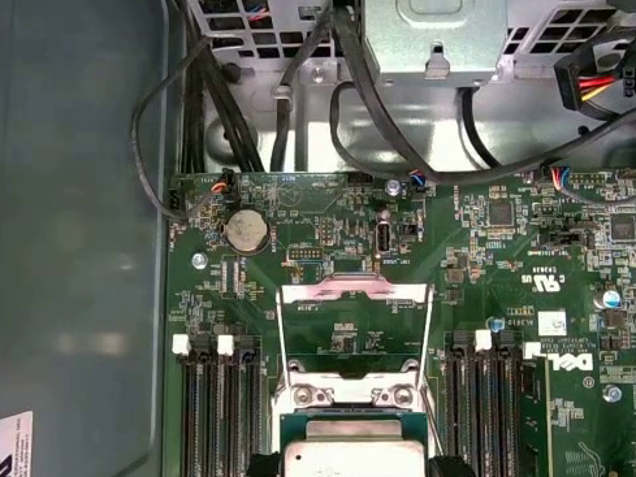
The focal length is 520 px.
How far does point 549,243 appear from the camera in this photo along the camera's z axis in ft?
0.80

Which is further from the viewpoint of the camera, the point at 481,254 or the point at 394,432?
the point at 481,254

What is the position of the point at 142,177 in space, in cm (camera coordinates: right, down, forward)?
(-7.4, -2.6, 22.0)

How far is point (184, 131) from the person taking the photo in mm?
279

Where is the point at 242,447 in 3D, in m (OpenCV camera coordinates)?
(-0.035, 0.098, 0.234)

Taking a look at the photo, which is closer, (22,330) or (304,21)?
(22,330)

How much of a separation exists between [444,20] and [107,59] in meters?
0.12

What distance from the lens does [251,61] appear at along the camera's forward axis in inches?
10.93

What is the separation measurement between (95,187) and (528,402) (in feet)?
0.65

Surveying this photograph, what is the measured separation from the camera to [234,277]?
251mm

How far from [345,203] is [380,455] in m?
0.14

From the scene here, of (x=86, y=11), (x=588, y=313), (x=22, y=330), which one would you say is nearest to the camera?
(x=22, y=330)

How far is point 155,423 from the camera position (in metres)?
0.23

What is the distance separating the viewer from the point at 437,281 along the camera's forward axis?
0.24m

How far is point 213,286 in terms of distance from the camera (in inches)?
9.86

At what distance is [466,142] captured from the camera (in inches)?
10.60

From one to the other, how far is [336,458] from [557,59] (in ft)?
0.77

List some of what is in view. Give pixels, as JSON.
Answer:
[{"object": "cover", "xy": [357, 283]}]
